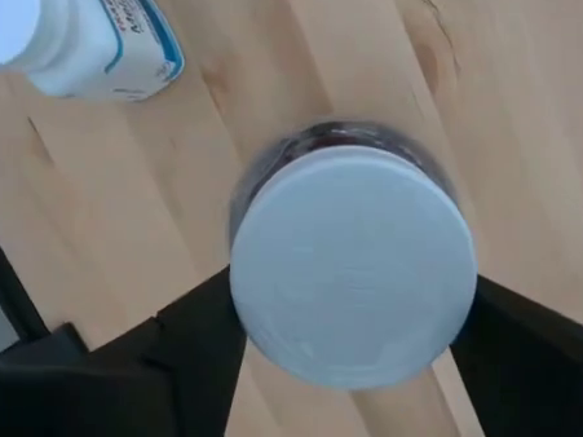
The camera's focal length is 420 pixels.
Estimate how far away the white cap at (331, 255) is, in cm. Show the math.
True size: about 4.8 cm
Edge pixels: (230, 260), (474, 250)
Apparent size = sqrt((474 - 230)^2 + (260 - 250)^2) = 244 px
Depth = focal length * true size / apparent size = 420 * 4.8 / 244 = 8.3 cm
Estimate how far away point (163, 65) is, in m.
0.177
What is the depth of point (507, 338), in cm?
7.6
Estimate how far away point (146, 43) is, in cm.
16.3
